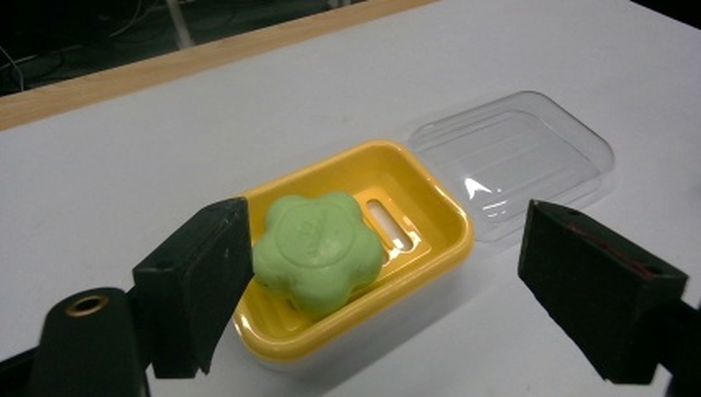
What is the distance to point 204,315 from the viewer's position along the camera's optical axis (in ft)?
0.228

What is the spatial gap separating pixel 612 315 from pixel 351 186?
0.564 ft

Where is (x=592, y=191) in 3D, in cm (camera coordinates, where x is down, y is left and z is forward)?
(-0.7, -17.3, 25.4)

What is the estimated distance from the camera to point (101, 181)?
244mm

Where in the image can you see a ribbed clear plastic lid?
[516,156]

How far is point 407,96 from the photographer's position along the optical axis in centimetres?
31.1

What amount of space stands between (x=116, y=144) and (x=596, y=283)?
303 millimetres

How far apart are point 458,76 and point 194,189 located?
25.0cm

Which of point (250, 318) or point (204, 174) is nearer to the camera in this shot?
point (250, 318)

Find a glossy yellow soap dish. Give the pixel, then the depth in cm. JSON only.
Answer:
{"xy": [429, 202], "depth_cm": 20.9}

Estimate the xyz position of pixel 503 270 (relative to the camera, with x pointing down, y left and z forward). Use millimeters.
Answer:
(42, -91, 214)

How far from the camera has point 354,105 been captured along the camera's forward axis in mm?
301

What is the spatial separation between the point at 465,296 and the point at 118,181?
240 mm

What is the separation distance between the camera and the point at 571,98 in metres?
0.319

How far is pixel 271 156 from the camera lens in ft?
0.864

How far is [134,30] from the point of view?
151.2 cm

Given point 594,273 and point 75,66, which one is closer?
point 594,273

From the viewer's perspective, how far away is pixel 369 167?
0.752ft

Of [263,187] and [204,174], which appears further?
[204,174]
